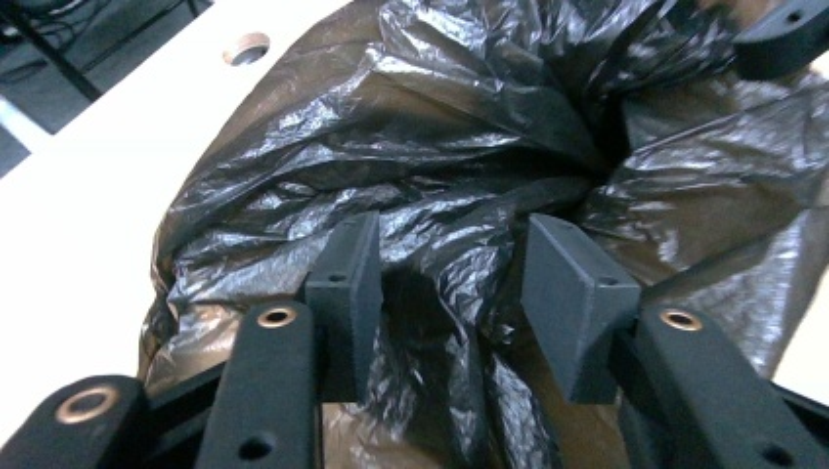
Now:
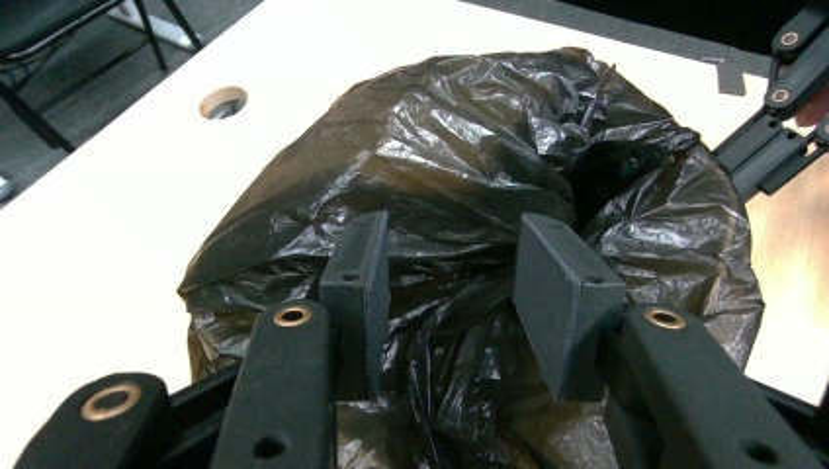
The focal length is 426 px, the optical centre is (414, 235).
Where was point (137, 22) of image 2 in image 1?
out of view
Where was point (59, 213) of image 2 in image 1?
[85, 162]
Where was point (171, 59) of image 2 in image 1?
hidden
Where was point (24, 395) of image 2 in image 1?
[52, 337]
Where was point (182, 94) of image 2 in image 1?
[204, 43]
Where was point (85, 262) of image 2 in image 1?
[108, 211]
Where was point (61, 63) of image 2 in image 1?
[104, 23]
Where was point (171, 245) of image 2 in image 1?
hidden
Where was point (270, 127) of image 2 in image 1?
hidden
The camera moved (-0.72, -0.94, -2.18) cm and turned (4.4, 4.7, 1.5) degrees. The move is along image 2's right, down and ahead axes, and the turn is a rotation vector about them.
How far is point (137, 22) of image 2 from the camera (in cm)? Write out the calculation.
In image 1: out of view, so can't triangulate
Estimated depth ≈ 154.4 cm
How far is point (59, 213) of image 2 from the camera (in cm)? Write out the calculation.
In image 1: (85, 162)
Lens distortion: small
Corrected for the turn = (85, 162) rotated by (-4.4, -4.7, -1.5) degrees = (27, 201)
Disparity in x = 27 - 59 = -32 px
Pixels from centre = 27 - 414 = -387 px
Depth = (focal length × move right - pixels from centre × move ahead) / disparity = (426 × (-0.72) - (-387) × (-2.18)) / (-32) = (-306.72 - 843.66) / (-32) = -1150.38 / (-32) = 35.9 cm
